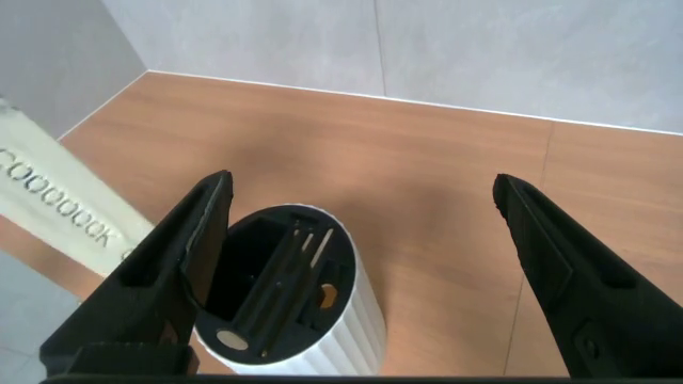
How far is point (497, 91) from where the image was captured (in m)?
0.613

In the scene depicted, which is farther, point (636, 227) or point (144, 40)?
point (144, 40)

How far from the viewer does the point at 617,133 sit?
0.571m

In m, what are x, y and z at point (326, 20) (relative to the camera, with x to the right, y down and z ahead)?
(-0.026, -0.327, 0.662)

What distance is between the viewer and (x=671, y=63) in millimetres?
477

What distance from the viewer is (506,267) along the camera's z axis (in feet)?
1.589

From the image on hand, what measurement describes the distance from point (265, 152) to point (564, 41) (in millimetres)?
573

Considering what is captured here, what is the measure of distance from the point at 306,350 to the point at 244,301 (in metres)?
0.073

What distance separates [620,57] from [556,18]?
0.108m

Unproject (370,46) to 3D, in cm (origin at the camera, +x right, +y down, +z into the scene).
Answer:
(5.9, -27.7, 66.0)

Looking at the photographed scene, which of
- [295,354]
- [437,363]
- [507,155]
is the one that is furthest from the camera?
[507,155]

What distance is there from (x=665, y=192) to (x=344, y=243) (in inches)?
20.60

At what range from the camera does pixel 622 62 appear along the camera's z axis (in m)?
0.500

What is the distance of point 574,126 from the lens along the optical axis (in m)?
0.594

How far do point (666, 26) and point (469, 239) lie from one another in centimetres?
37.6

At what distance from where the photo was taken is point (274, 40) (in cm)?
74.7

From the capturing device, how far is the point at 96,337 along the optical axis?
6.8cm

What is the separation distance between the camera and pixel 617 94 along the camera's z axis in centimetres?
53.4

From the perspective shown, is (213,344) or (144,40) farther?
(144,40)

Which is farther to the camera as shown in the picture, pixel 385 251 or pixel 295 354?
pixel 385 251

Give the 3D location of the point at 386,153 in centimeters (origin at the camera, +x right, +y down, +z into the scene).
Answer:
(9.1, -7.5, 67.3)

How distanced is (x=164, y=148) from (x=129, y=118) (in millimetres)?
222

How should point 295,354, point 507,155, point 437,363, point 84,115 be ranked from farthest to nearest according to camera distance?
point 84,115
point 507,155
point 437,363
point 295,354
